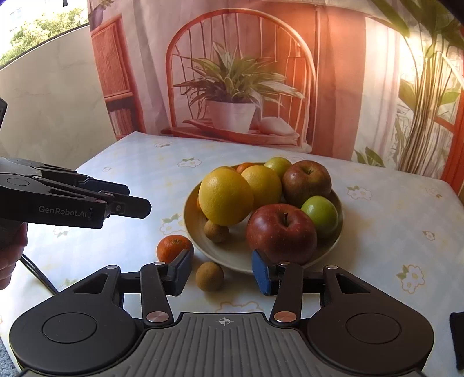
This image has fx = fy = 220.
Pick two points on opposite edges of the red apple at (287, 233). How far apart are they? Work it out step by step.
Actual span ≈ 6.6 cm
Edge pixels: (245, 230), (317, 236)
Span in the image = √((317 - 245)² + (236 - 230)²) = 72 px
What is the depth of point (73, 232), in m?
0.28
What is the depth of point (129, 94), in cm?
61.5
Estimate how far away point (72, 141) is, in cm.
83.3
